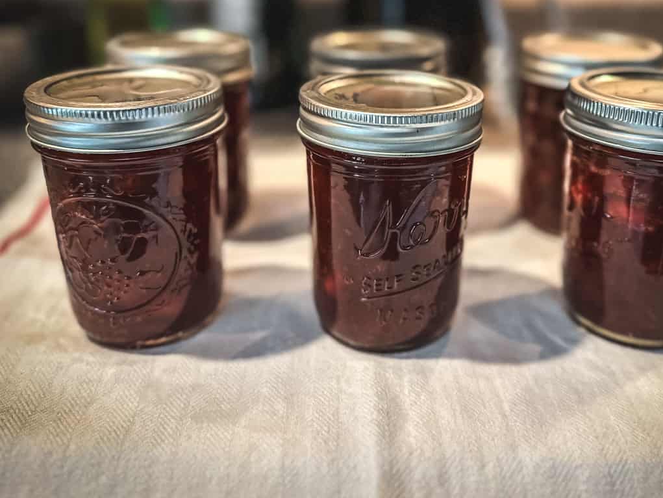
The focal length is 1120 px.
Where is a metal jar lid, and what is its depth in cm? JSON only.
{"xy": [124, 108], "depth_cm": 39.9}
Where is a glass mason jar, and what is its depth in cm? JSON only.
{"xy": [134, 197], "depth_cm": 40.8}
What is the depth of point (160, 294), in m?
0.422
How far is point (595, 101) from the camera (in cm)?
41.8
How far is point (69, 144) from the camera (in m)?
0.400
